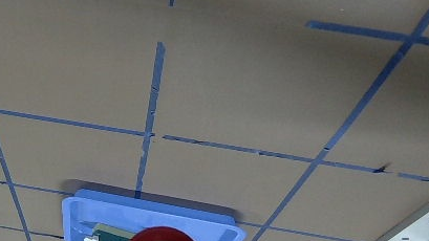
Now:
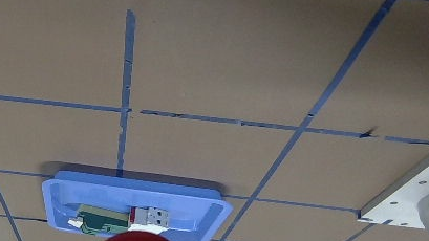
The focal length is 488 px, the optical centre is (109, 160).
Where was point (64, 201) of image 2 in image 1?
[81, 219]
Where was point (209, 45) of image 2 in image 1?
[232, 78]
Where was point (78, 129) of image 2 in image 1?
[101, 150]
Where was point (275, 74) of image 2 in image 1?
[294, 108]
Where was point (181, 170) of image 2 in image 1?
[198, 195]
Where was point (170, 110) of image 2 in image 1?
[191, 137]
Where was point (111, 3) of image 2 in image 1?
[143, 35]
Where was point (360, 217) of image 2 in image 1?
out of view
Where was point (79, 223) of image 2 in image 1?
out of view
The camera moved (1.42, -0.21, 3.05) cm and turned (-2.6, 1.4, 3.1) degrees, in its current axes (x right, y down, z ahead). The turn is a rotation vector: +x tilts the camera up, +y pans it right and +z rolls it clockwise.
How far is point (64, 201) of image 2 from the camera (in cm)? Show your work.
In image 1: (81, 219)
Lens distortion: small
With the camera's turn undone = (81, 219) rotated by (2.6, -1.4, -3.1) degrees = (72, 198)
Shift in x = 72 - 64 = 8 px, too small to triangulate
Depth ≈ 95.8 cm
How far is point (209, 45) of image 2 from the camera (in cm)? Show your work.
In image 1: (232, 78)
Lens distortion: small
With the camera's turn undone = (232, 78) rotated by (2.6, -1.4, -3.1) degrees = (215, 49)
Shift in x = 215 - 209 = 6 px, too small to triangulate
Depth ≈ 52.2 cm
